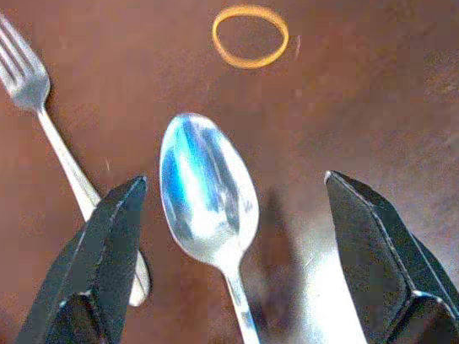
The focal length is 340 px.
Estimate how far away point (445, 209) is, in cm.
14.5
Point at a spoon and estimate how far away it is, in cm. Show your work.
Position in the image: (210, 202)
Opposite edges: (176, 240), (258, 219)
Span in pixels = √((258 - 176)² + (240 - 219)²) = 85 px
True span ≈ 3.6 cm
Distance from the camera = focal length · true span / span in pixels = 340 · 3.6 / 85 = 14.4 cm
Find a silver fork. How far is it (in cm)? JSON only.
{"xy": [18, 67], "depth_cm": 19.8}
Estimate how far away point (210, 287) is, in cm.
14.2
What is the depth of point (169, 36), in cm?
19.7
